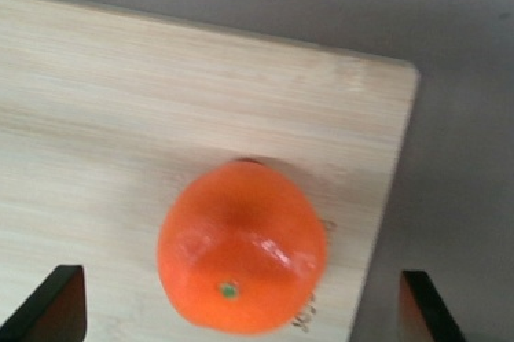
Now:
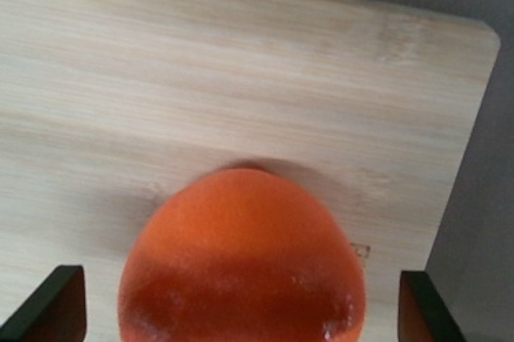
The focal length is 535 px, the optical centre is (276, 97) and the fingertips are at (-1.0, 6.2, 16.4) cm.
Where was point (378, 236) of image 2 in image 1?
[339, 214]
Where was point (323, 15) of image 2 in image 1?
[297, 57]
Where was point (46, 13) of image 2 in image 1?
[110, 54]
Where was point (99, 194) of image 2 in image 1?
[140, 182]
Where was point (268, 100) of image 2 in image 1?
[261, 115]
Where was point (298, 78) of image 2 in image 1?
[282, 100]
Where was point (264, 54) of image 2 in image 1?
[258, 83]
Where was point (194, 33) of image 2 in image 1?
[210, 69]
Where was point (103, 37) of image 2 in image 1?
[149, 71]
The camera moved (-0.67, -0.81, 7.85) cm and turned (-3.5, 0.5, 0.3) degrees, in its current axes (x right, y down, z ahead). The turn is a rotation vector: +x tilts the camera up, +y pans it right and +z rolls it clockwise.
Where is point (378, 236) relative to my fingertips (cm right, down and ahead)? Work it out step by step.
Match in image 1: (339, 214)
Lens distortion: small
Corrected for the turn = (339, 214) rotated by (3.5, -0.5, -0.3) degrees = (334, 180)
Parallax in y = 180 - 236 = -56 px
Pixels from centre = 180 - 97 = 83 px
Depth = (focal length * move down - pixels from centre * move ahead) / parallax = (535 * (-0.81) - 83 * 7.85) / (-56) = (-433.35 - 651.55) / (-56) = -1084.9 / (-56) = 19.4 cm
Right of the camera = (x - centre x) * depth / focal length = (378 - 276) * 19.4 / 535 = 3.7 cm
Down from the camera = (y - centre y) * depth / focal length = (236 - 97) * 19.4 / 535 = 5.0 cm
Offset = (right, down, depth) - fingertips = (3.7, 5.0, 19.4) - (-1.0, 6.2, 16.4) = (4.7, -1.2, 3.0) cm
Between the fingers? no
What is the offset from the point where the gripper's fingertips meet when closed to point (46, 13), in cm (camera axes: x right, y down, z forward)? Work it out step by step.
Match in image 1: (110, 54)
Lens distortion: small
Corrected for the turn = (110, 54) rotated by (3.5, -0.5, -0.3) degrees = (103, 22)
Parallax in x = 103 - 46 = 57 px
Pixels from centre = 103 - 276 = -173 px
Depth = (focal length * move right - pixels from centre * move ahead) / parallax = (535 * (-0.67) - (-173) * 7.85) / 57 = (-358.45 - (-1358.05)) / 57 = 999.6 / 57 = 17.5 cm
Right of the camera = (x - centre x) * depth / focal length = (46 - 276) * 17.5 / 535 = -7.5 cm
Down from the camera = (y - centre y) * depth / focal length = (13 - 97) * 17.5 / 535 = -2.7 cm
Offset = (right, down, depth) - fingertips = (-7.5, -2.7, 17.5) - (-1.0, 6.2, 16.4) = (-6.5, -8.9, 1.1) cm
Between the fingers? no
